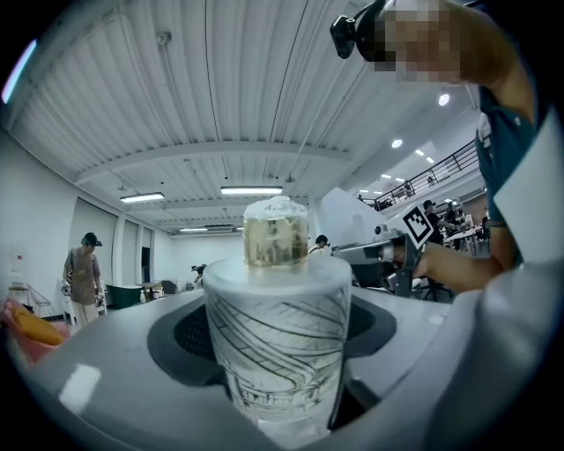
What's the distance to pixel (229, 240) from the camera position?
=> 18.2 feet
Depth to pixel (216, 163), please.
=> 6.8 feet
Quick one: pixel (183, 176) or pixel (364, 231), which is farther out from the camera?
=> pixel (364, 231)
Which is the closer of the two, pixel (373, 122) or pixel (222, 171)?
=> pixel (373, 122)
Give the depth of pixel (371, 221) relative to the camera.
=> 16.0 feet
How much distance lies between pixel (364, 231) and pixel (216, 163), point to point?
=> 13.8 feet
